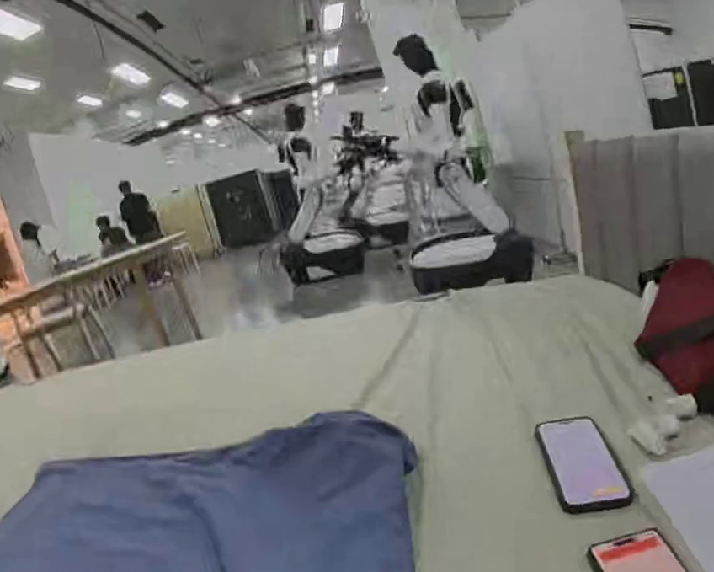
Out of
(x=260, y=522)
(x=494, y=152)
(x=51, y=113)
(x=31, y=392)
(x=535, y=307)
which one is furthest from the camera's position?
(x=51, y=113)

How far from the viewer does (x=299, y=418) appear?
701 millimetres

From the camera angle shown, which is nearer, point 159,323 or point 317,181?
point 159,323

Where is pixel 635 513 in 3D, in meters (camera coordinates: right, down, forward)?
(0.285, 0.195, 0.388)

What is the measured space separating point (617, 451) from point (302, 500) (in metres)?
0.370

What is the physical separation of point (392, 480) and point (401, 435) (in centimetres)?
6.6

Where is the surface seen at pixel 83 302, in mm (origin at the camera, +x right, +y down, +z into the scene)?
(-2008, 38, 3171)

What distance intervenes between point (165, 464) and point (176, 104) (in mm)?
8537

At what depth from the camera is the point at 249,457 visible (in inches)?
22.85

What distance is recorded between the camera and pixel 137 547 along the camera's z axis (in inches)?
16.88

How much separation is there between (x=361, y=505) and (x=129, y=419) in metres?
0.584

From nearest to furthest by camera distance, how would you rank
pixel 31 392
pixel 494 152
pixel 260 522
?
1. pixel 260 522
2. pixel 31 392
3. pixel 494 152

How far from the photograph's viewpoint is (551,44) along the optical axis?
2.776m

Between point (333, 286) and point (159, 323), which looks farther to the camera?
point (333, 286)

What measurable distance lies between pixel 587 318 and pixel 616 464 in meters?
0.483

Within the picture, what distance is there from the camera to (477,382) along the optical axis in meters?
0.720

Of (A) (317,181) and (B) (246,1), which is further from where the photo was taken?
(B) (246,1)

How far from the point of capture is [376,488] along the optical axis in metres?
0.477

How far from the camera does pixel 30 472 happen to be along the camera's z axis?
661 millimetres

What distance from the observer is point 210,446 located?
658mm

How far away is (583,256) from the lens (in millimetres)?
1212

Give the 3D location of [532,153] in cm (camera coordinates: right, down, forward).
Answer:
(131.9, -102.6, 345.0)

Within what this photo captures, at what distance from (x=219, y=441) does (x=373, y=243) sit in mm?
4468
